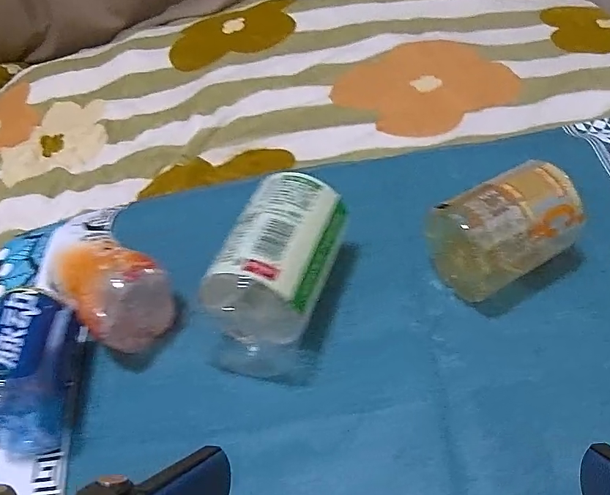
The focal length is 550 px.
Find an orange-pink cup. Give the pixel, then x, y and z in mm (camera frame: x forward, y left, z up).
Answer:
(124, 294), at (299, 104, -24)

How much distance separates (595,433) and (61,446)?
0.992 feet

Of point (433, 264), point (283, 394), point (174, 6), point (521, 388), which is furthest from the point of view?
point (174, 6)

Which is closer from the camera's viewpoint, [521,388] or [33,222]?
[521,388]

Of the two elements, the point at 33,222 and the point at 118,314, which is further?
the point at 33,222

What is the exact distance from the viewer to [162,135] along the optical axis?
0.881m

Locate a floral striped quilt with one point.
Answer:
(343, 60)

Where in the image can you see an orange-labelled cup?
(508,228)

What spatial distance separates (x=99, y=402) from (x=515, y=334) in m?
0.250

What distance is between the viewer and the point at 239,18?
42.52 inches

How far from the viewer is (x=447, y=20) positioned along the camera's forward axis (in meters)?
0.962

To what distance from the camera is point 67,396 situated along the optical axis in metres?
0.316

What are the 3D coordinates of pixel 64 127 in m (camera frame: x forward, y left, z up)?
(0.992, 0.481, 0.247)

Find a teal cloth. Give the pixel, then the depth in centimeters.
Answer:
(417, 404), 26.9 centimeters

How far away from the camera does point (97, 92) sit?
1036 mm

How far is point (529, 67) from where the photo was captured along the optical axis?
815 millimetres

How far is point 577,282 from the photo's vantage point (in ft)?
0.987

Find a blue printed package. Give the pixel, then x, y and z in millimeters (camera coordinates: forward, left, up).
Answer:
[21,360], at (273, 161, -56)

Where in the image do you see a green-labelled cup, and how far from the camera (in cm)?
[277, 265], 27.9 cm

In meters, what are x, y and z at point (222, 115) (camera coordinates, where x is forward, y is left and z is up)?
(0.865, 0.138, 0.215)

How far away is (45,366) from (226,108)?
65.7 cm

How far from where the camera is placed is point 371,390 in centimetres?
28.0

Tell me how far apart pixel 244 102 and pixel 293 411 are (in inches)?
26.90
